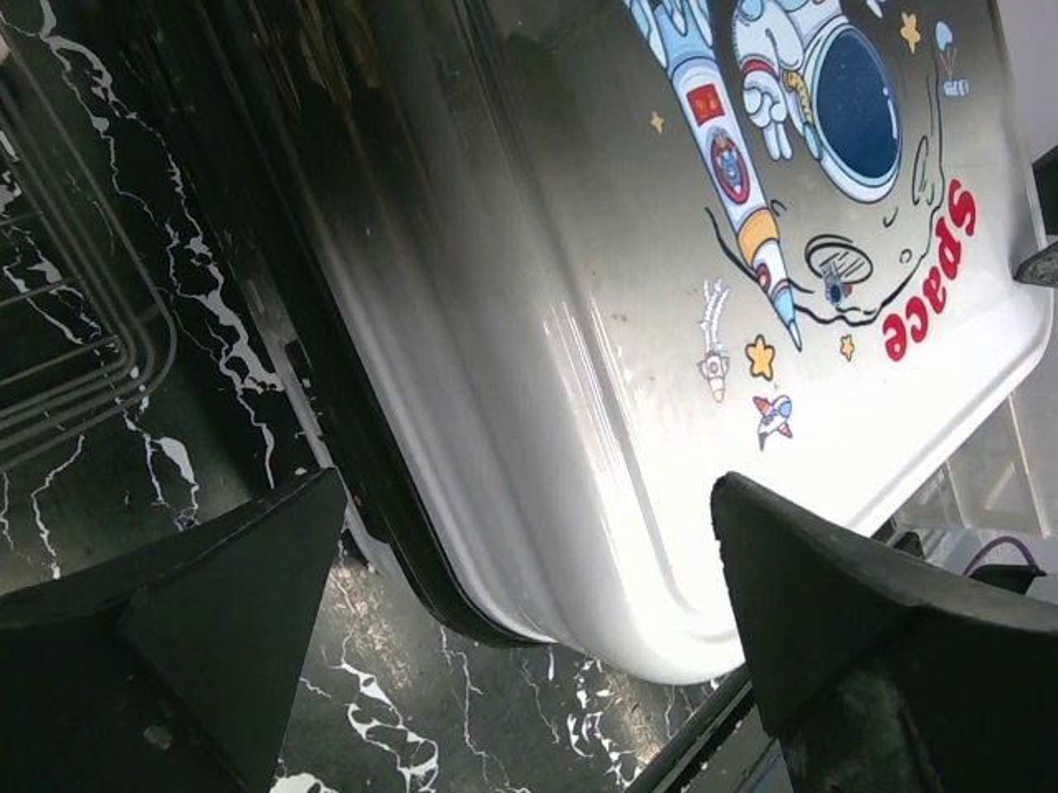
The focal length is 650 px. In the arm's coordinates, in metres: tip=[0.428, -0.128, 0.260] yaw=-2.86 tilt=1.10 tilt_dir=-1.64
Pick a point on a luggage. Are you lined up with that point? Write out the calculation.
Luggage: pixel (619, 255)
Going straight down, the gripper lands at: (488, 485)
Offset right in the image ≈ 0.040 m
Offset up in the image ≈ 0.067 m
Image right, in the arm's axes = (cos(yaw), sin(yaw)) = (cos(-2.86), sin(-2.86)) = (-0.961, -0.278)
Image up, in the arm's axes = (-sin(yaw), cos(yaw)) = (0.278, -0.961)
Move = offset right × image right + offset up × image up = 0.040 × (-0.961, -0.278) + 0.067 × (0.278, -0.961) = (-0.020, -0.076) m
Goal = tip + move = (0.428, -0.128) + (-0.020, -0.076) = (0.408, -0.204) m
Length of the move = √((-0.020)² + (-0.076)²) = 0.079 m
Lined up (within 0.02 m)? 0.079 ≥ 0.02, so no
